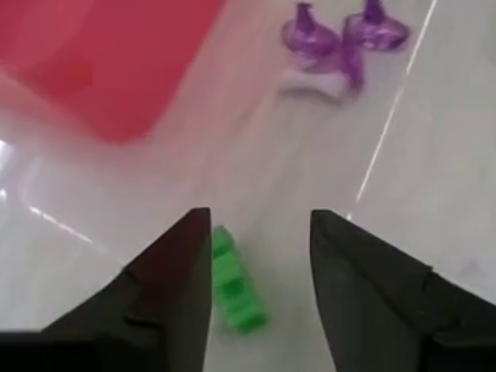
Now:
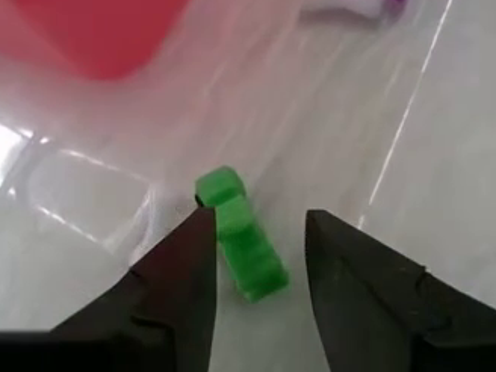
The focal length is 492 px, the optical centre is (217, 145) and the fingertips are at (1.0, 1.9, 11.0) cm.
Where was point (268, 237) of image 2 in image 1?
[253, 283]
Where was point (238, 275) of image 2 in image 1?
[230, 315]
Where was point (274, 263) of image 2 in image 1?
[259, 305]
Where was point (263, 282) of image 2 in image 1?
[249, 320]
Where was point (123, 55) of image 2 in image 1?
[129, 120]
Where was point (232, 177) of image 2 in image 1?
[224, 235]
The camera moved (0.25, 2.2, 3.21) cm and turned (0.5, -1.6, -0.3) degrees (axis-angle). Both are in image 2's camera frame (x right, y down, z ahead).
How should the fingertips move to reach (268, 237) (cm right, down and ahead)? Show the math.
Same point in image 1: (253, 283)
Lens distortion: small
With the camera's turn undone = (253, 283) rotated by (-0.5, 1.6, 0.3) degrees = (266, 288)
Disparity in y = 288 - 237 = 51 px
Pixels from centre = 288 - 145 = 143 px
Depth = (focal length * move down - pixels from centre * move ahead) / disparity = (492 * 2.2 - 143 * 3.21) / 51 = (1082.4 - 459.03) / 51 = 623.37 / 51 = 12.2 cm
Right of the camera = (x - centre x) * depth / focal length = (268 - 217) * 12.2 / 492 = 1.3 cm
Down from the camera = (y - centre y) * depth / focal length = (237 - 145) * 12.2 / 492 = 2.3 cm
Offset = (right, down, depth) - fingertips = (1.3, 2.3, 12.2) - (1.0, 1.9, 11.0) = (0.3, 0.4, 1.2) cm
Between the fingers? maybe
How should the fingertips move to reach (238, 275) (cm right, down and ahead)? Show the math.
Same point in image 1: (230, 315)
Lens distortion: small
With the camera's turn undone = (230, 315) rotated by (-0.5, 1.6, 0.3) degrees = (243, 320)
Disparity in y = 320 - 275 = 45 px
Pixels from centre = 320 - 145 = 175 px
Depth = (focal length * move down - pixels from centre * move ahead) / disparity = (492 * 2.2 - 175 * 3.21) / 45 = (1082.4 - 561.75) / 45 = 520.65 / 45 = 11.6 cm
Right of the camera = (x - centre x) * depth / focal length = (238 - 217) * 11.6 / 492 = 0.5 cm
Down from the camera = (y - centre y) * depth / focal length = (275 - 145) * 11.6 / 492 = 3.1 cm
Offset = (right, down, depth) - fingertips = (0.5, 3.1, 11.6) - (1.0, 1.9, 11.0) = (-0.5, 1.2, 0.6) cm
Between the fingers? maybe
